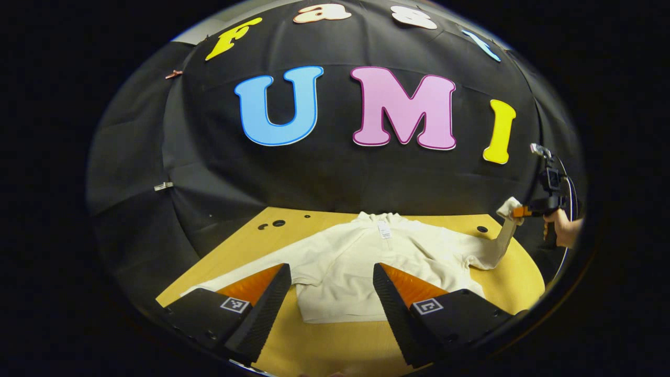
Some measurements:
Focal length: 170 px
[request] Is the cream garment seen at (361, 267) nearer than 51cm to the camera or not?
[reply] Yes
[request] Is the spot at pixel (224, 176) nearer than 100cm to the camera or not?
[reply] Yes
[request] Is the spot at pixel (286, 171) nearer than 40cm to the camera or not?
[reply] No
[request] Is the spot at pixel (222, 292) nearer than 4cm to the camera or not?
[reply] No
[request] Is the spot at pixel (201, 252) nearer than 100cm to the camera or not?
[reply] Yes
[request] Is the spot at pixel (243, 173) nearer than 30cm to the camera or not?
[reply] No
